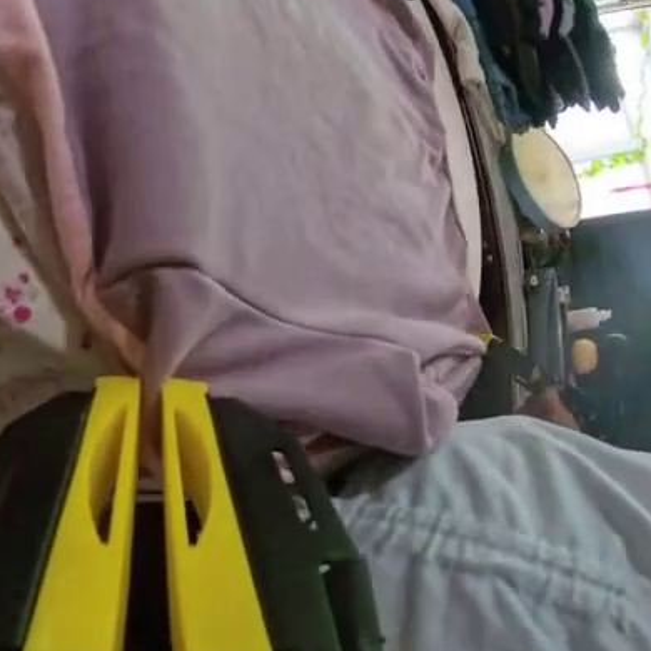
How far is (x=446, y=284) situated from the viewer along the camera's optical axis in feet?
1.764

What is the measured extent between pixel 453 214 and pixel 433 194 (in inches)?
3.04

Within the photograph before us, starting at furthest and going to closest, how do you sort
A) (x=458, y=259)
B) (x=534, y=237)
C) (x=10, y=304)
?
1. (x=534, y=237)
2. (x=458, y=259)
3. (x=10, y=304)

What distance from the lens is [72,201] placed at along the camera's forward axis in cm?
13.1

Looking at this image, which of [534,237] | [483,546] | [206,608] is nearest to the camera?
[206,608]

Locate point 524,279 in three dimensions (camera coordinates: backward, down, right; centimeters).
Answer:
(-128.0, -13.0, 54.9)

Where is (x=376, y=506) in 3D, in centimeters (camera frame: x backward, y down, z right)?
(-24.5, 9.4, 3.1)

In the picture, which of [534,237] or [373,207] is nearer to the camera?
[373,207]

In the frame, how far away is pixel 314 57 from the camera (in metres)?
0.354

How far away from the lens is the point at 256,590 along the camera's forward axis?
2.67 inches

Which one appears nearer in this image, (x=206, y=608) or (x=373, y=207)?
(x=206, y=608)

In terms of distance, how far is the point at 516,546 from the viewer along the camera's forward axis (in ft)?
0.684

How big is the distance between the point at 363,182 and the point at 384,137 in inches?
3.95

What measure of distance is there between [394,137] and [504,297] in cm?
61.5

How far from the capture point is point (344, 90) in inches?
15.35

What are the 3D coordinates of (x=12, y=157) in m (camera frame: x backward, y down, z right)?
(-0.126, -0.059, -0.097)

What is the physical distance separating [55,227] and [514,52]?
1178 millimetres

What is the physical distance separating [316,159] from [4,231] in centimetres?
22.4

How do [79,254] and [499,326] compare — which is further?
[499,326]

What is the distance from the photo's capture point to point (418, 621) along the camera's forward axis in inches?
7.50

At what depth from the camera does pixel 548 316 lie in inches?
48.66

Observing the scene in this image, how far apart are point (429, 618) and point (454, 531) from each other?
46 mm

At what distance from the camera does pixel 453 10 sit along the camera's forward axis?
1.020 m
